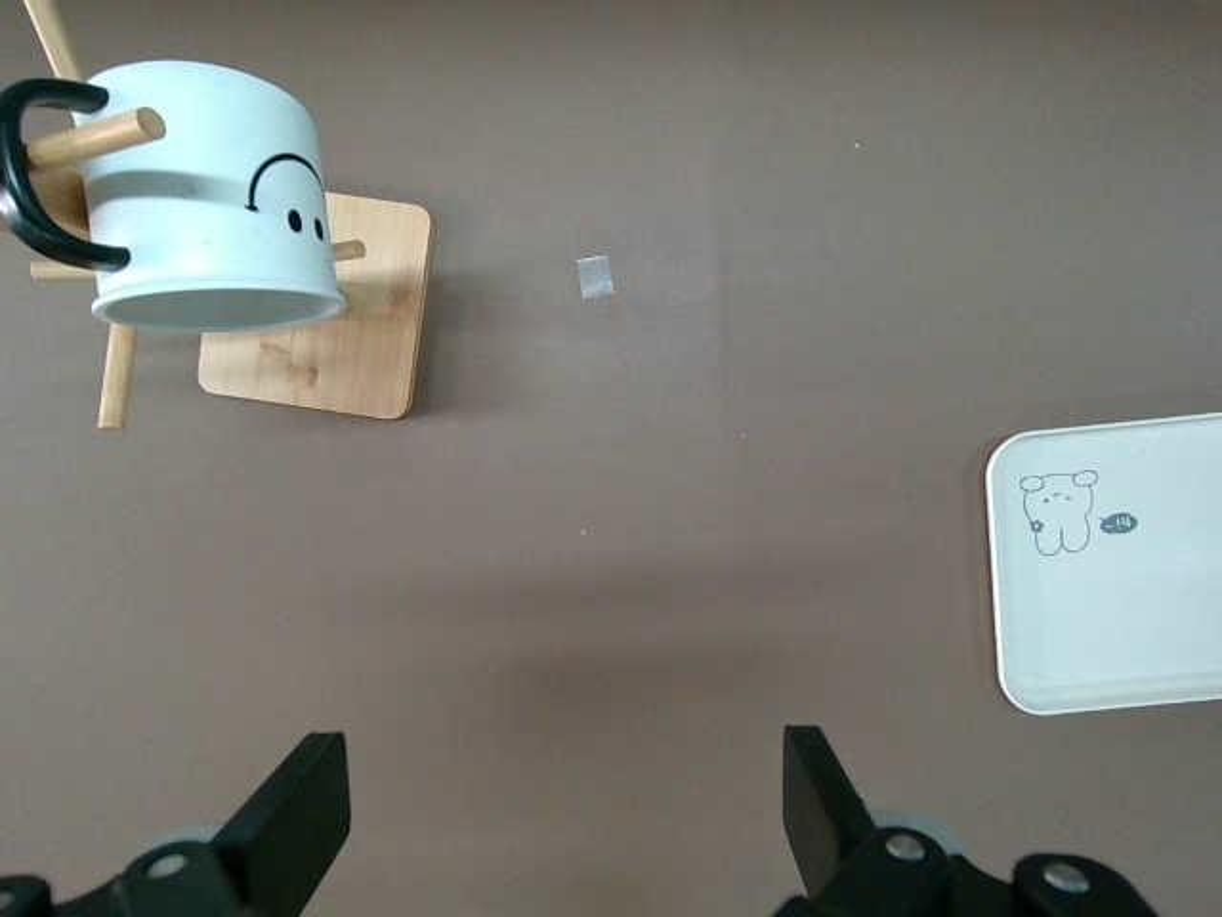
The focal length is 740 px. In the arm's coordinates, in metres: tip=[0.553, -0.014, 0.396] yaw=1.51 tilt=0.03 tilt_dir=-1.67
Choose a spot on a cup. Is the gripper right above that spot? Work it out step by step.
Cup: pixel (210, 237)
Spot straight below the gripper: (617, 503)
Error right in the picture ≈ -0.141 m
Error up in the picture ≈ 0.140 m
Picture right, in the arm's axes = (cos(yaw), sin(yaw)) = (cos(1.51), sin(1.51)) = (0.061, 0.998)
Picture up, in the arm's axes = (-sin(yaw), cos(yaw)) = (-0.998, 0.061)
Move = error right × picture right + error up × picture up = -0.141 × (0.061, 0.998) + 0.140 × (-0.998, 0.061) = (-0.148, -0.132) m
Goal = tip + move = (0.553, -0.014) + (-0.148, -0.132) = (0.405, -0.146) m
Distance to move = √((-0.148)² + (-0.132)²) = 0.198 m
Lined up (within 0.02 m)? 0.198 ≥ 0.02, so no
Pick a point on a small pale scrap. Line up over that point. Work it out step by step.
Small pale scrap: pixel (592, 268)
Spot straight below the gripper: (617, 503)
Error right in the picture ≈ -0.017 m
Error up in the picture ≈ 0.176 m
Picture right, in the arm's axes = (cos(yaw), sin(yaw)) = (cos(1.51), sin(1.51)) = (0.061, 0.998)
Picture up, in the arm's axes = (-sin(yaw), cos(yaw)) = (-0.998, 0.061)
Move = error right × picture right + error up × picture up = -0.017 × (0.061, 0.998) + 0.176 × (-0.998, 0.061) = (-0.177, -0.006) m
Goal = tip + move = (0.553, -0.014) + (-0.177, -0.006) = (0.376, -0.020) m
Distance to move = √((-0.177)² + (-0.006)²) = 0.177 m
Lined up before the move (within 0.02 m)? 0.177 ≥ 0.02, so no
